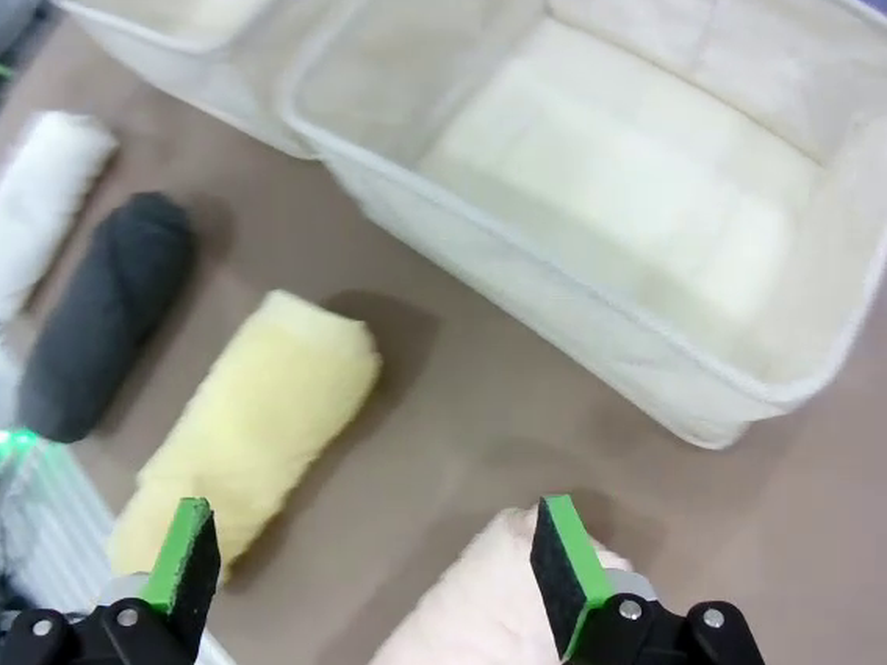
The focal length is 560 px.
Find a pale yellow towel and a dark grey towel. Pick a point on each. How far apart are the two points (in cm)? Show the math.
Pale yellow towel: at (294, 374), depth ≈ 30.1 cm
Dark grey towel: at (127, 280), depth ≈ 36.8 cm
Gap in the image plane ≈ 15.0 cm
Depth gap = 36.8 - 30.1 = 6.7 cm
Total distance = √(gap in the image plane² + depth gap²) = √(15.0² + 6.7²) = 16.4 cm
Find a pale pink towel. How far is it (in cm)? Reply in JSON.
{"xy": [474, 647], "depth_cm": 24.7}
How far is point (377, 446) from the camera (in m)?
0.35
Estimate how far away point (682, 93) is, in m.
0.30
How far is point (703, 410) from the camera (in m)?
0.22
